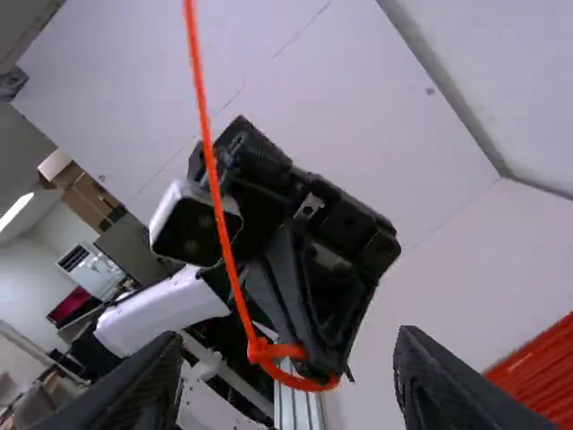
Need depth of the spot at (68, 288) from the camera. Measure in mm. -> ~5085 mm.
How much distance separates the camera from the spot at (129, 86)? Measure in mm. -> ~801 mm.
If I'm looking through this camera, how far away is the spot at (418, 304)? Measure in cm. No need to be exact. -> ~79 cm.
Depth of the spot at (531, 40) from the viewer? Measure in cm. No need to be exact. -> ~53 cm.
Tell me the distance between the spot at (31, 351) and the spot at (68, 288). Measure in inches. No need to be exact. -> ~75 in.
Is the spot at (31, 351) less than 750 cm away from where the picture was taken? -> Yes.
